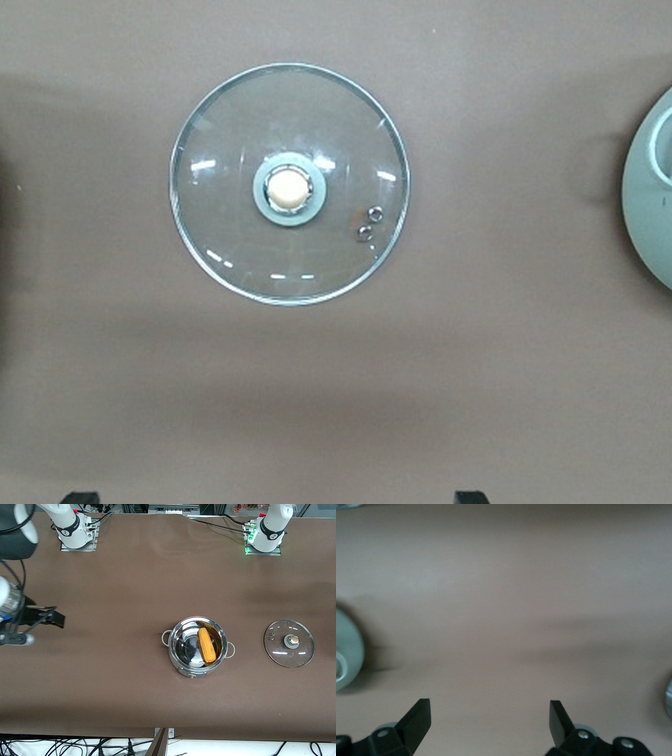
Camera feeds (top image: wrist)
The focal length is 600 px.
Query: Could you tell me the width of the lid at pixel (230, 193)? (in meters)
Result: The real width of the lid at pixel (230, 193) is roughly 0.241 m.
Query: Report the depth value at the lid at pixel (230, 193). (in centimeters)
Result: From the lens, the lid at pixel (230, 193) is about 60.5 cm away.
